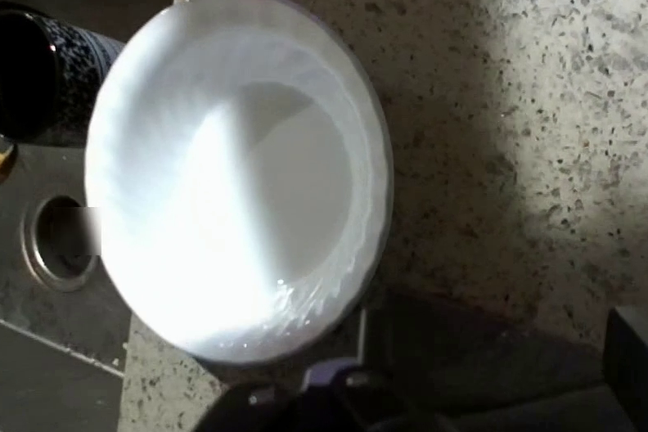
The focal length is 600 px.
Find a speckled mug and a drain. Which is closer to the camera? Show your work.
Speckled mug: pixel (45, 60), depth ≈ 38.8 cm
Drain: pixel (56, 236), depth ≈ 63.9 cm
Depths: 38.8 < 63.9
Closer to the camera: speckled mug
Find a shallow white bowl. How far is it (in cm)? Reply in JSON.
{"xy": [238, 166], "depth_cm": 33.2}
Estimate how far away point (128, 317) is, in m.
0.580
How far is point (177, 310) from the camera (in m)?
0.318
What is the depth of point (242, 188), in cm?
33.3
